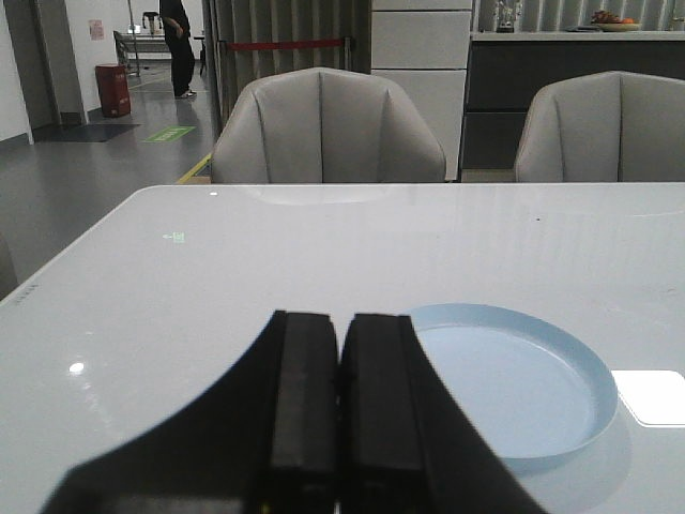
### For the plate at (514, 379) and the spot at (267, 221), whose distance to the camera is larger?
the spot at (267, 221)

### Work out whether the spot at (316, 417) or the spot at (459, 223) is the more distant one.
the spot at (459, 223)

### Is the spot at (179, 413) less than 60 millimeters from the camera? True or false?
false

